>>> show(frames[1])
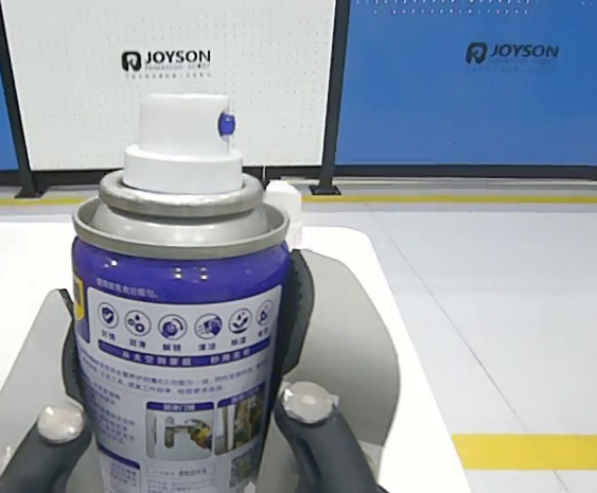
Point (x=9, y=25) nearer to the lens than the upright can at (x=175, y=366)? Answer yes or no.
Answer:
no
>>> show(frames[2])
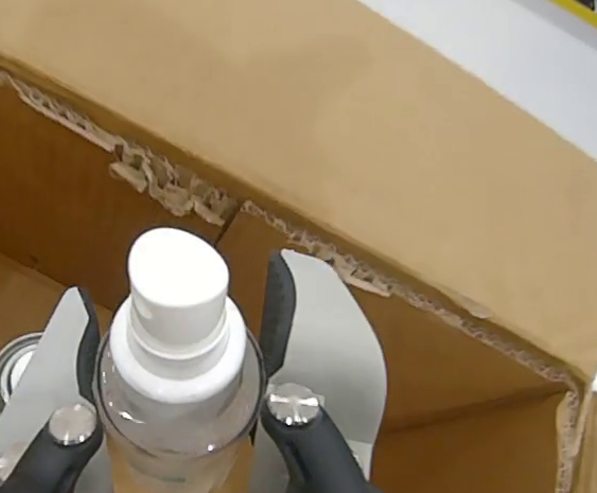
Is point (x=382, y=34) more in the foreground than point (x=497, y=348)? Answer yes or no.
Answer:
no
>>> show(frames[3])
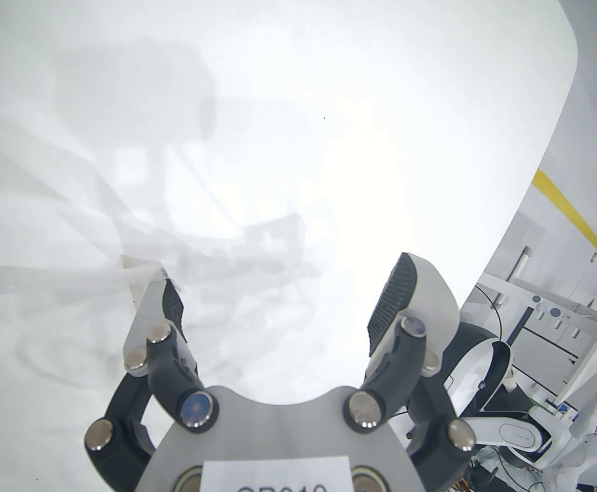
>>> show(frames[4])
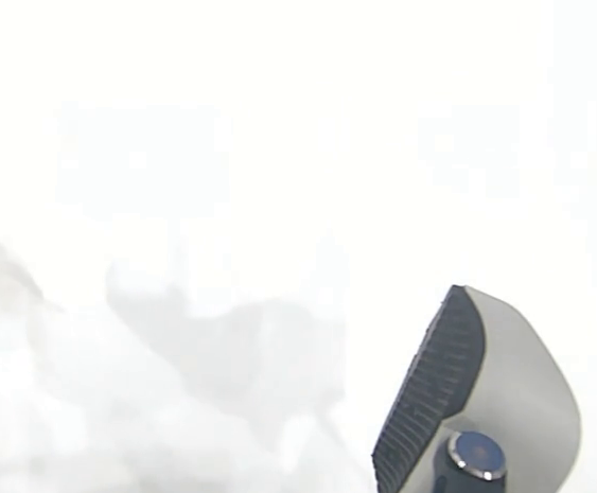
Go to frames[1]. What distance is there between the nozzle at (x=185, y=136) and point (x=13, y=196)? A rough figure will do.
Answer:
It's about 8 feet.
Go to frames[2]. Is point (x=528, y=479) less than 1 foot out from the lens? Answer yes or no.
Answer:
yes
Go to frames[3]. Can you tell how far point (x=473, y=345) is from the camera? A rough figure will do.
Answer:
Depth: 3 feet.
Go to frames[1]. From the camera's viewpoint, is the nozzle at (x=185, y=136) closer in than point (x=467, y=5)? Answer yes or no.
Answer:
yes
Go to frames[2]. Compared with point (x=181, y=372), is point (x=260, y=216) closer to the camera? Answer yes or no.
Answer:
no
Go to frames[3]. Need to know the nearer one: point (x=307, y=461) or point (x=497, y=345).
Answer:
Point (x=307, y=461) sits closer.
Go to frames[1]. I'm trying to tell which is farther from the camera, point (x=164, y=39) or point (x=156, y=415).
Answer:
Point (x=164, y=39) is deeper.
